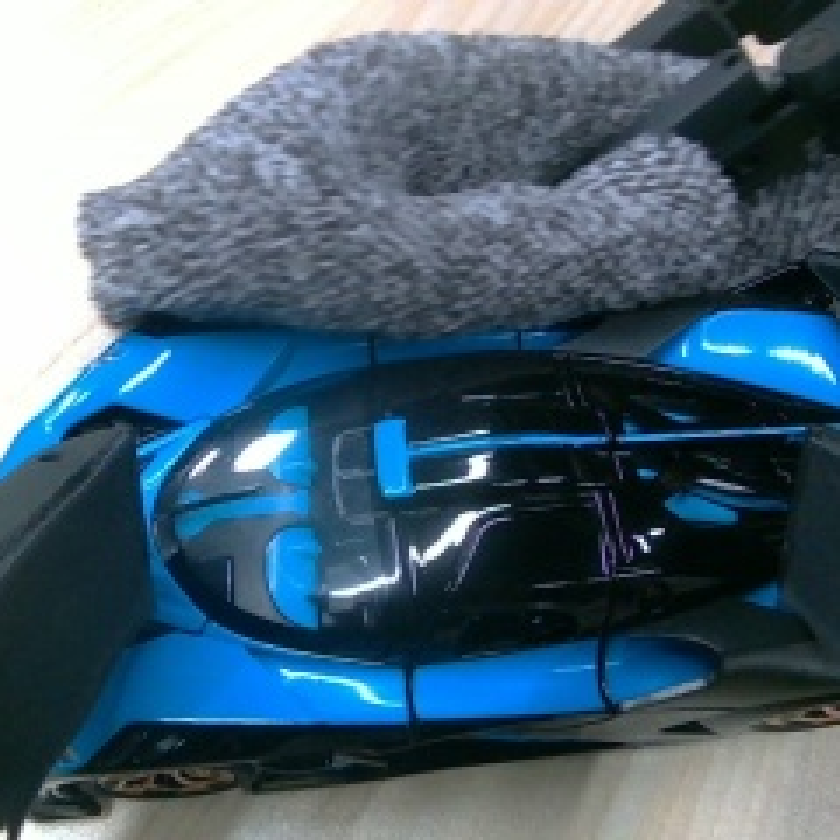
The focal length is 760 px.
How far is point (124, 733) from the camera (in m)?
0.08
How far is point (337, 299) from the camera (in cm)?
10.8
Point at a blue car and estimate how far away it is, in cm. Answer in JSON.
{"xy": [467, 519], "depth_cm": 9.6}
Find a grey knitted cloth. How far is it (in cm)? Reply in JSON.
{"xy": [358, 208], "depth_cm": 10.3}
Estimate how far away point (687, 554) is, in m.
0.10
